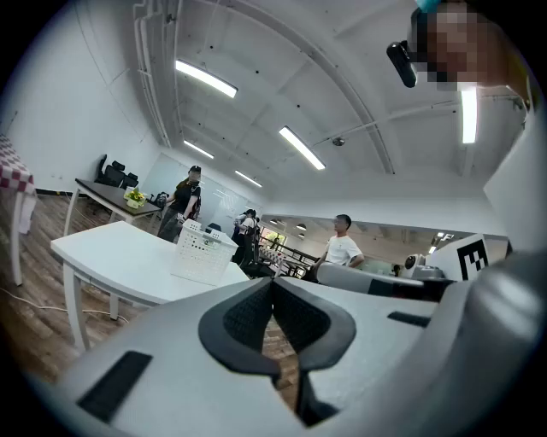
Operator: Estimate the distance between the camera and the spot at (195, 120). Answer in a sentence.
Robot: Seen from the camera, the spot at (195, 120) lies at a depth of 11.6 feet.
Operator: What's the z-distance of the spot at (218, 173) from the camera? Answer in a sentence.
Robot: From where the picture was taken, the spot at (218, 173) is about 17.5 feet away.
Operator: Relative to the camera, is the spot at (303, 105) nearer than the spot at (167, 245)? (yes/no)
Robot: No.
